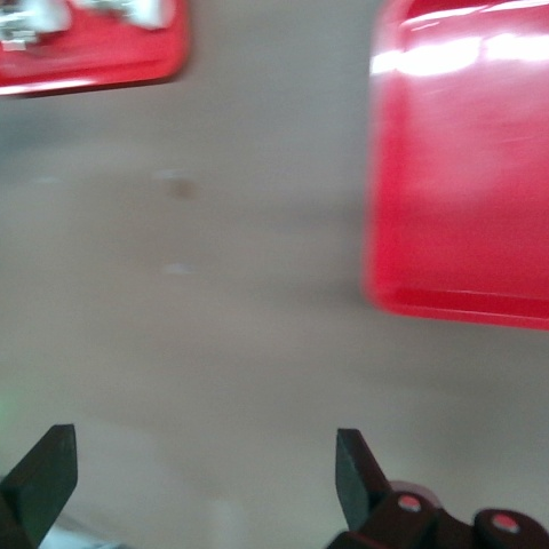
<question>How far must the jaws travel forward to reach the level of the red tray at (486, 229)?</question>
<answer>0.308 m.</answer>
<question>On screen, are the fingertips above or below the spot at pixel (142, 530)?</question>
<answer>Above.</answer>
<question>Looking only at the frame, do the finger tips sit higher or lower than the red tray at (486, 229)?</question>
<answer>Lower.</answer>
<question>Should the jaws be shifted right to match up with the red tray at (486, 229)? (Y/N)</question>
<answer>Y.</answer>
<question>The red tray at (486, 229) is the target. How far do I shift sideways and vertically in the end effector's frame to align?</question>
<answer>Right: 0.274 m, up: 0.074 m.</answer>
